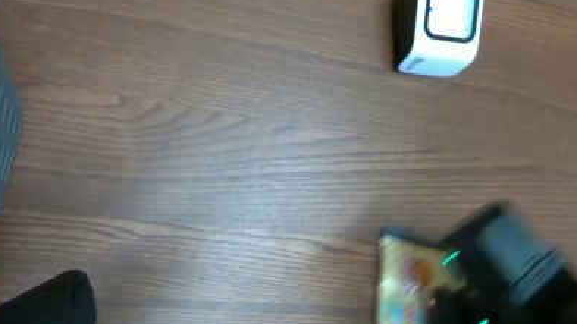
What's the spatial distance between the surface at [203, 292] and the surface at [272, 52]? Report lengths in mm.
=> roughly 271 mm
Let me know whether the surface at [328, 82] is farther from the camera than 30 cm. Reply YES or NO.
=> YES
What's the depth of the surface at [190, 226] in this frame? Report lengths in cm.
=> roughly 49.8 cm
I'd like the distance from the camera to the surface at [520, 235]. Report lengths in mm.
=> roughly 335 mm
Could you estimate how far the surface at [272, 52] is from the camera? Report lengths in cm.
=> roughly 55.0 cm
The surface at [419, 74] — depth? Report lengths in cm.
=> roughly 59.3 cm
